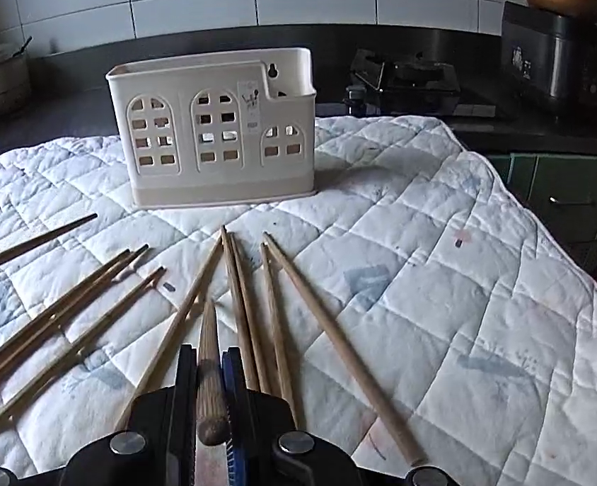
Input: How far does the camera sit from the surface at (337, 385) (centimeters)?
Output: 25.7 cm.
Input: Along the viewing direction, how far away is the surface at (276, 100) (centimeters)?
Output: 39.0 cm.
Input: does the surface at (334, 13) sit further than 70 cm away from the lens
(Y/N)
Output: Y.
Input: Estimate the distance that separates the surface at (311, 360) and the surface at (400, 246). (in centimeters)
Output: 15.3 cm.
